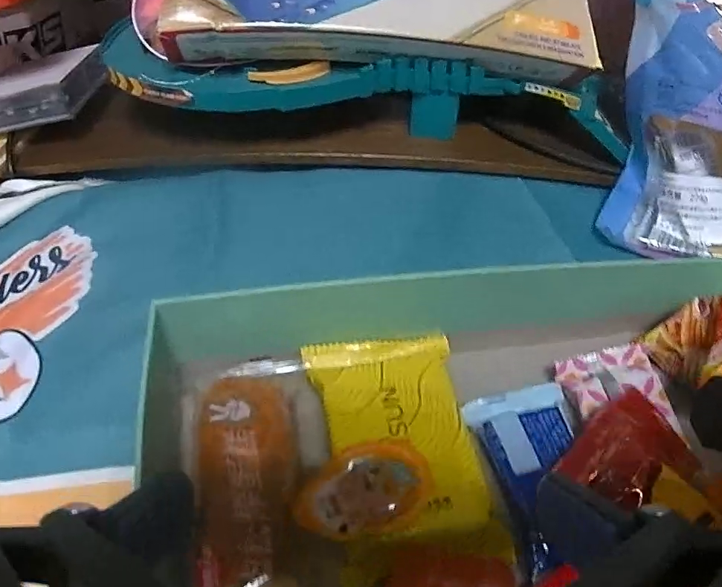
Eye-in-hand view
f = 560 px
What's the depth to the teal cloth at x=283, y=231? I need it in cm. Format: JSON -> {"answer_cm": 35.3}
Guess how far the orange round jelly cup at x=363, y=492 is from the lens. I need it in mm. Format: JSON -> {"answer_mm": 190}
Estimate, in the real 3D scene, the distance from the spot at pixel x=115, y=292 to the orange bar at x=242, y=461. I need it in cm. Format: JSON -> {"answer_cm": 16.1}
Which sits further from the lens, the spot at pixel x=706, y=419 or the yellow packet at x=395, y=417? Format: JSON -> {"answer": "yellow packet at x=395, y=417"}
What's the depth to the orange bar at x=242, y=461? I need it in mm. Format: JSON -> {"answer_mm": 202}
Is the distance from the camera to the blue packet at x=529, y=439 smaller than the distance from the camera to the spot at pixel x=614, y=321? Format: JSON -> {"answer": true}
